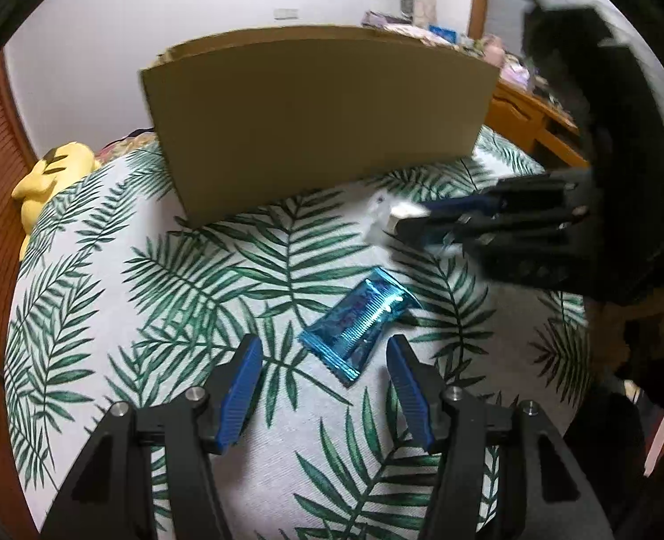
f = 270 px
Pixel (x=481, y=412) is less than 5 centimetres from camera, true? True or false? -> false
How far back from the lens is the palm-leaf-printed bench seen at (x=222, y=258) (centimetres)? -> 16.8 centimetres
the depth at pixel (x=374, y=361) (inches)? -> 5.3 inches
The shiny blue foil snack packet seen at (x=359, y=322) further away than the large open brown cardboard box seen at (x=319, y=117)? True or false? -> false
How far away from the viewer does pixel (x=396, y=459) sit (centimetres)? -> 10.3 centimetres
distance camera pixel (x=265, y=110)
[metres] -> 0.137 metres
